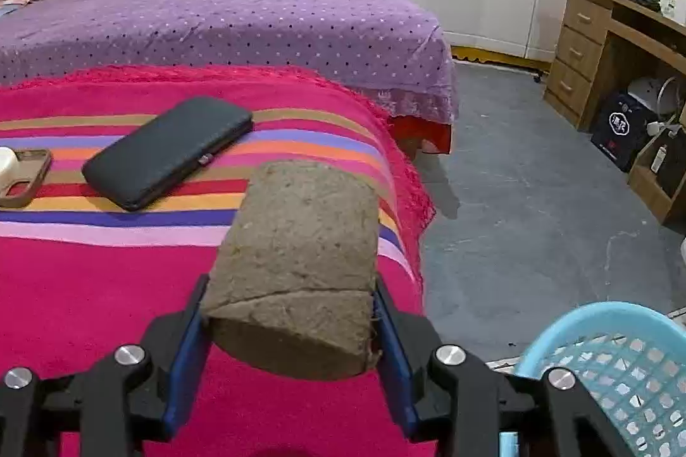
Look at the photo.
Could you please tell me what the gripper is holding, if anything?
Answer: The gripper is holding a rough, grey-brown block with a rounded top.
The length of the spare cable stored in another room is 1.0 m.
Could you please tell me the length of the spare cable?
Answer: 1.0 m
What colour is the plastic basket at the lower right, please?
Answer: The plastic basket is light blue.
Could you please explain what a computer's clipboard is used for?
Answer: It temporarily stores content that has been copied or cut so that it can be pasted elsewhere.
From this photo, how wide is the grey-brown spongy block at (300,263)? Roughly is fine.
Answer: 5 cm
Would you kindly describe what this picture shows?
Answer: A gripper holds an object above a bright pink cover with colourful stripes, with a purple spotted bedspread, a grey floor, wooden drawers and a plastic basket also in view.
